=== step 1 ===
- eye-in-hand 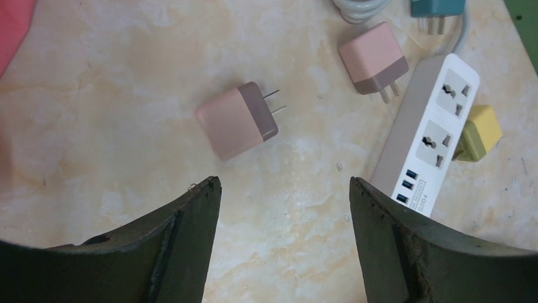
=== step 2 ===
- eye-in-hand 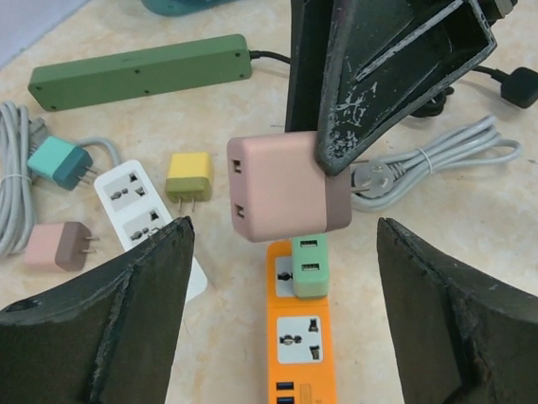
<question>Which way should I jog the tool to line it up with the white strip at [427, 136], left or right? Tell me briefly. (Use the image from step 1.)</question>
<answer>To center on the white strip at [427, 136], the arm must translate right.</answer>
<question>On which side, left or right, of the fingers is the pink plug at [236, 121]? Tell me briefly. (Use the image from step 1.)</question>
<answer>Relative to the end effector, the pink plug at [236, 121] falls on the left.</answer>
